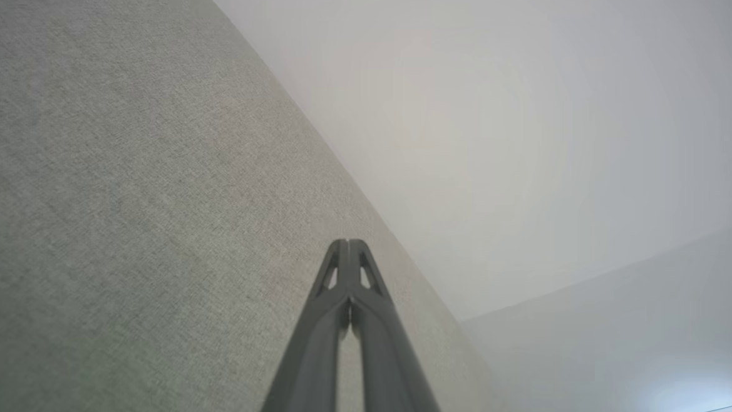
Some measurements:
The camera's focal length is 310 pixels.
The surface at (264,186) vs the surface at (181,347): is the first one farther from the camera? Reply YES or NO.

YES

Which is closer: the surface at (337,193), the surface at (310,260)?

the surface at (310,260)

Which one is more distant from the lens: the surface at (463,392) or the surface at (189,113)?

the surface at (463,392)

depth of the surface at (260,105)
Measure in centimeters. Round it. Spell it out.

thirty-three centimetres

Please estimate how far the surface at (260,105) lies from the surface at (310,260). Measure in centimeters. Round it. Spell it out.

eighteen centimetres

